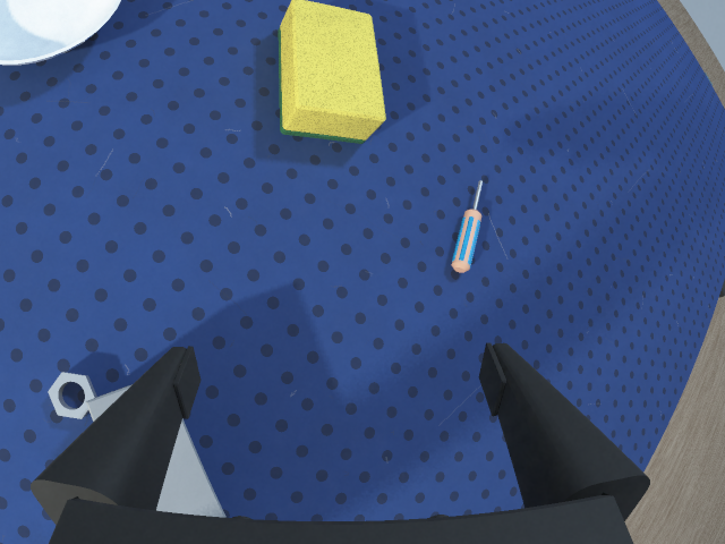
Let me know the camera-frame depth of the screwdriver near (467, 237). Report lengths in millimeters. 370 mm
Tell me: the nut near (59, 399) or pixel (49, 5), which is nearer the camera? the nut near (59, 399)
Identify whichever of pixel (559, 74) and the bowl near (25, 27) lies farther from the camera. pixel (559, 74)
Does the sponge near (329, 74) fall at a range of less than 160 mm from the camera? no
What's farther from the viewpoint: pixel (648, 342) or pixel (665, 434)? pixel (665, 434)
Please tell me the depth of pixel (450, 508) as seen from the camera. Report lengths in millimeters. 330 mm
